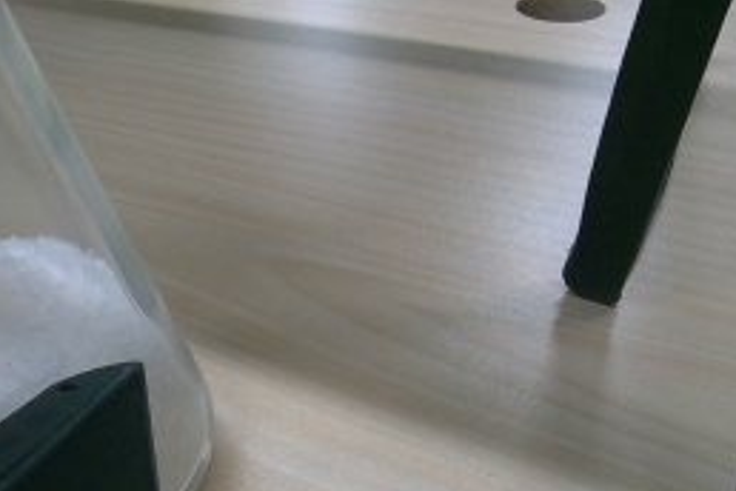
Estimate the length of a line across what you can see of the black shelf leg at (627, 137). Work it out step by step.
Physical size ~ 1.6 cm
Edge pixels: (602, 128), (674, 154)
Apparent size = sqrt((674 - 602)**2 + (154 - 128)**2) = 77 px
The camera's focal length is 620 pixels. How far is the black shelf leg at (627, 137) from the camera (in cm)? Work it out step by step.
Depth = focal length * physical size / apparent size = 620 * 1.6 / 77 = 12.9 cm
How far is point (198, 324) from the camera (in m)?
0.174
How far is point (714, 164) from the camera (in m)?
0.216
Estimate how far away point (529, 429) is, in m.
0.144
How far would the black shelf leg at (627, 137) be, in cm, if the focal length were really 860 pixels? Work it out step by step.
Depth = focal length * physical size / apparent size = 860 * 1.6 / 77 = 17.9 cm
